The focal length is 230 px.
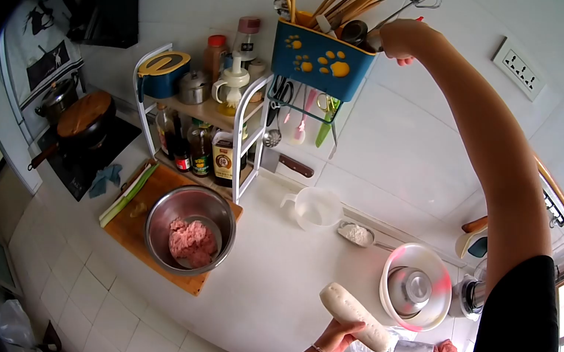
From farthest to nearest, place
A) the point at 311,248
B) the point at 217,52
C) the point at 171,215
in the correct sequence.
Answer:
the point at 311,248, the point at 171,215, the point at 217,52

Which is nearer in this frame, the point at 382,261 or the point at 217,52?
the point at 217,52

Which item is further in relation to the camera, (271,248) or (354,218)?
(354,218)

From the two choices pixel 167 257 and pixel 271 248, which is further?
pixel 271 248

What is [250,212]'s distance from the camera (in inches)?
28.86

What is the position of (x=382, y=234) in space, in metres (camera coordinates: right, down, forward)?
(0.374, 0.220, 0.770)

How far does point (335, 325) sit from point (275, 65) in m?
0.557

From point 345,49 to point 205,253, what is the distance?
0.591m

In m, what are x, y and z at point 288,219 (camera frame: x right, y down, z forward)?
(0.020, 0.140, 0.734)

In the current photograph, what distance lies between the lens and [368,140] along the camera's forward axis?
0.647m

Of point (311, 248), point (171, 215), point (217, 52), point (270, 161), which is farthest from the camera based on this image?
point (270, 161)

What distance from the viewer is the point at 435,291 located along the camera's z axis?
60.0cm

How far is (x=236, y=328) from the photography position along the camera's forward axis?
0.525 meters

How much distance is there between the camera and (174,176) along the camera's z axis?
0.741m

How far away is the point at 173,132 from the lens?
0.690m

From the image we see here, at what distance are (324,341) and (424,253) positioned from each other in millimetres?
541

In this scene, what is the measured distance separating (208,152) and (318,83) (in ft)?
1.318

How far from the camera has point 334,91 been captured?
42.3cm

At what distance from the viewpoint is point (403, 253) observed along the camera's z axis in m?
0.636

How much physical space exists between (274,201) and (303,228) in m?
0.138

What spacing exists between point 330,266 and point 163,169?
0.660 m

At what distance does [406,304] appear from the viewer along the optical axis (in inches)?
22.25

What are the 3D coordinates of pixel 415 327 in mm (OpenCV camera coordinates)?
(377, 446, 467)
